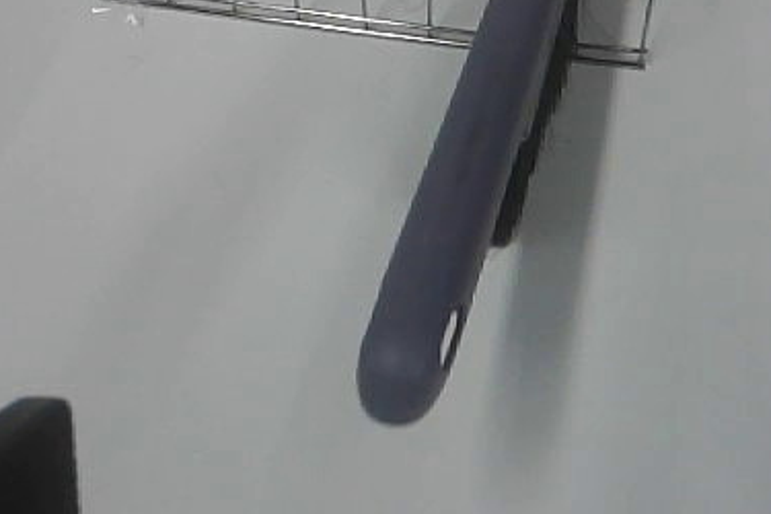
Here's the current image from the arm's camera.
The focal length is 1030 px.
Input: How far do I shift left or right to line up with the point located at [492, 136]?
Output: 2.4 cm right
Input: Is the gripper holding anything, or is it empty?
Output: It looks empty
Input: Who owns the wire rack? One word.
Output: Unknown
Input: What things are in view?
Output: A long dark purplish-grey handle with a slot near its end, a dark strip beside it, part of a metal wire rack, a pale surface and a black piece at the lower left edge.
